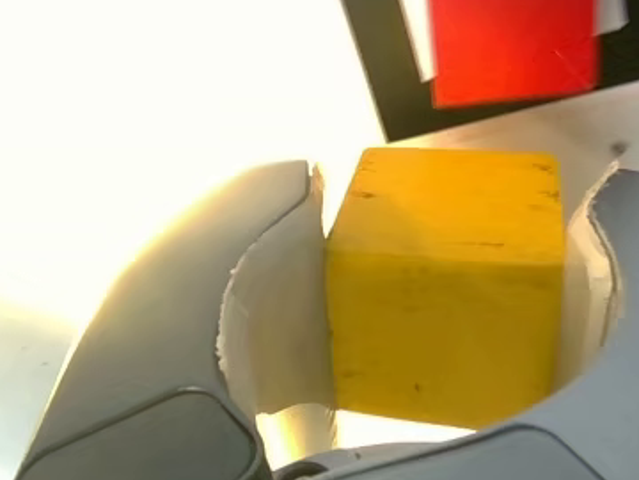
[INFO] the spot at (449, 265) camera range: 4.4 inches
[INFO] the spot at (268, 2) distance from the spot at (449, 265): 5.3 inches
[INFO] distance camera to the spot at (32, 38): 9.1 inches
[INFO] the spot at (396, 326) depth value: 4.7 inches
[INFO] point-to-point distance the spot at (512, 32)–the spot at (109, 13): 5.1 inches
